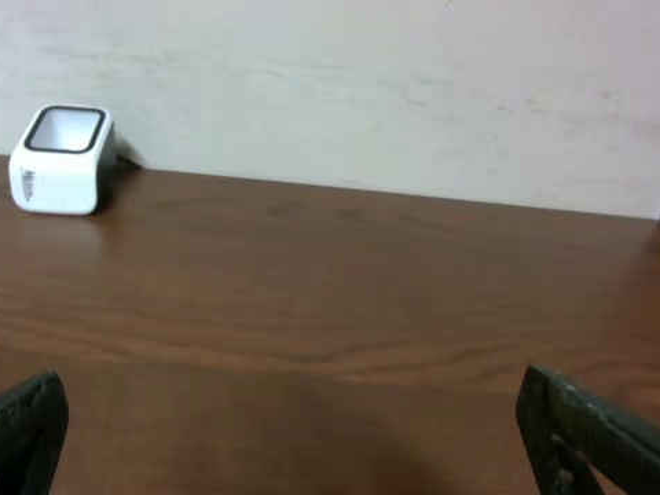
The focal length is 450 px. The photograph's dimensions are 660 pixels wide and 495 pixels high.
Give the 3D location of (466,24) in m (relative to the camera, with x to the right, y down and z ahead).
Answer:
(0.158, -0.261, 0.535)

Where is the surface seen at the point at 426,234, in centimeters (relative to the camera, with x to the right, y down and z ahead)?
(11.3, -1.6, 54.3)

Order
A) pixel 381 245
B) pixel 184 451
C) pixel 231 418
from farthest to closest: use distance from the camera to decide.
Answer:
pixel 381 245 → pixel 231 418 → pixel 184 451

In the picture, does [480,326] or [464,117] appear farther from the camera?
[464,117]

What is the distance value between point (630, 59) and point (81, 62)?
0.67 meters

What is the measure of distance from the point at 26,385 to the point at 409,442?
25.3cm

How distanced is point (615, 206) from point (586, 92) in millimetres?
183

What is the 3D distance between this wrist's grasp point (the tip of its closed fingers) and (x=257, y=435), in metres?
0.20

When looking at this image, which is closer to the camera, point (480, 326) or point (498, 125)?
point (480, 326)

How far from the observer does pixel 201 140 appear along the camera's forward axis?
1.883ft

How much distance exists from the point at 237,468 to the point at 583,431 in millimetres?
219

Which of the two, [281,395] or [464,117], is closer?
[281,395]

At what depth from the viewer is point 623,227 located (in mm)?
652

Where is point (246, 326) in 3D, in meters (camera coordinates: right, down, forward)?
(-0.067, 0.063, 0.353)

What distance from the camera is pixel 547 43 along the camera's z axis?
21.81 inches

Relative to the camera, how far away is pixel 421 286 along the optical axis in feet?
1.46

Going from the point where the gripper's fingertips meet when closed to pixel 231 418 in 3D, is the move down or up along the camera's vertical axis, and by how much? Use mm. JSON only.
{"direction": "down", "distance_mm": 74}

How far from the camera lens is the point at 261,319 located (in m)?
0.36

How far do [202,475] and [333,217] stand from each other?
0.35 m

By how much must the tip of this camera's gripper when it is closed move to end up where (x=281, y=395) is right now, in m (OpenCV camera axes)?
(-0.024, 0.066, 0.207)

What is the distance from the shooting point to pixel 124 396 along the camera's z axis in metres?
0.28

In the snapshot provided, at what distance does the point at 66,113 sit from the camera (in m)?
0.48

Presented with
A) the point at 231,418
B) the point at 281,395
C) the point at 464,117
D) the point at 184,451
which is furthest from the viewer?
the point at 464,117

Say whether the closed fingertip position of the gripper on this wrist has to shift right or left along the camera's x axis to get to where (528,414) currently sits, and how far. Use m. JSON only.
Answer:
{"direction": "right", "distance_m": 0.050}

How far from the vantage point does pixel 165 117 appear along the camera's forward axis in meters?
0.55

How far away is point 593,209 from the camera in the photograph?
26.61 inches

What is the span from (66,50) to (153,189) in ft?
0.64
